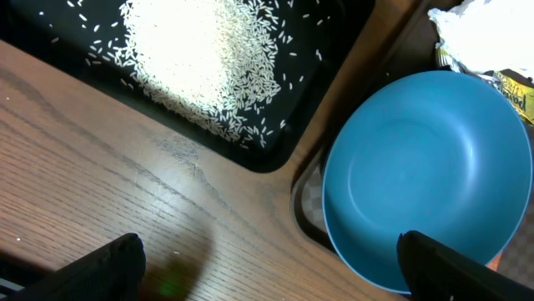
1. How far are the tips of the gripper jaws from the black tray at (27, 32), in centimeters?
Something like 26.7 centimeters.
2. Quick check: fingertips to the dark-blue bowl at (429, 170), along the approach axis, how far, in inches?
About 6.9 inches, forward only.
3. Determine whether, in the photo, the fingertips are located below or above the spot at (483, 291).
The fingertips appear above the spot at (483, 291) in the photo.
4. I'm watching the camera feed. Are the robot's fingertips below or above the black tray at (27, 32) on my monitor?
The robot's fingertips appear below the black tray at (27, 32) in the 2D image.
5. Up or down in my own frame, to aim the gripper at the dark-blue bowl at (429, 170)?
It's down in the gripper's frame.
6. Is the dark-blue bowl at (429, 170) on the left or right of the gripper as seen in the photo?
That's right.
